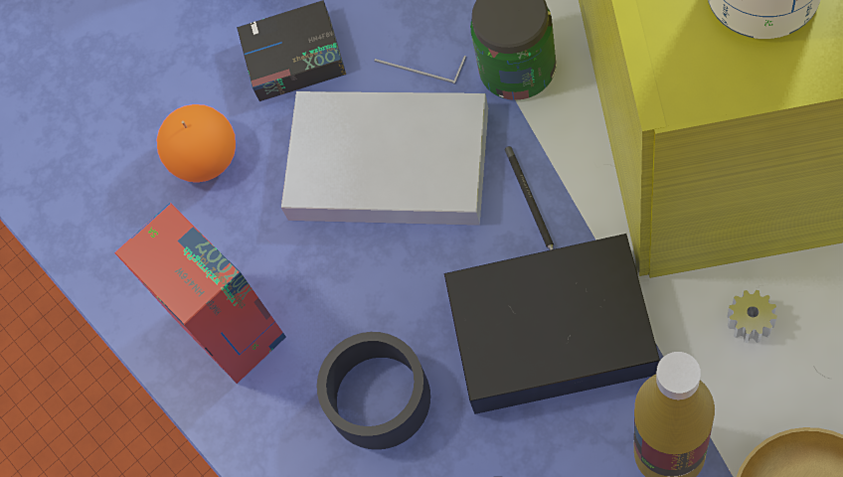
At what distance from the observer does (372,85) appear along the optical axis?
4.461ft

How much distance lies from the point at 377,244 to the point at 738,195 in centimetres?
35.0

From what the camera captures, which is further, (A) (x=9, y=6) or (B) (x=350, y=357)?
(A) (x=9, y=6)

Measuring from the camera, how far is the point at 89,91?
1.401m

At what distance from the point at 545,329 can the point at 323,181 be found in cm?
25.5

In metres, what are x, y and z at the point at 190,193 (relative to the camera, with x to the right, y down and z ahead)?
(-0.222, -0.043, 1.342)

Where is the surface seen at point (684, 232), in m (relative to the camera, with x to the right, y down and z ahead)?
(0.218, -0.005, 1.158)

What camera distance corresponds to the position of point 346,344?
3.969 feet

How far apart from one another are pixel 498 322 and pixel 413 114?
22.6 cm

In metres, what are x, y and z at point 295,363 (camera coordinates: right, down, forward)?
(-0.113, 0.113, 1.261)

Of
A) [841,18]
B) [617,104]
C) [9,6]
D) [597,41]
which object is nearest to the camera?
[841,18]

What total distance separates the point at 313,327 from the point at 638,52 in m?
0.425

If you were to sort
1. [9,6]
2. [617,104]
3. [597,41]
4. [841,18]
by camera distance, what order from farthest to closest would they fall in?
[9,6], [597,41], [617,104], [841,18]

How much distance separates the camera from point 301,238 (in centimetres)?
130.8

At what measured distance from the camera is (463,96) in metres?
1.306

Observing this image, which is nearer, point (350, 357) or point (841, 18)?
point (841, 18)

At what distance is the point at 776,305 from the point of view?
1220 mm

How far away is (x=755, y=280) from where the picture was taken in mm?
1231

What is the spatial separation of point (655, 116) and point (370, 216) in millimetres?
375

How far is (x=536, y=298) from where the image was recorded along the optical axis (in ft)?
3.964

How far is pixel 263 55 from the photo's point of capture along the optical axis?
1.355m

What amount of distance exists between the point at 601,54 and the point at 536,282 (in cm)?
20.5
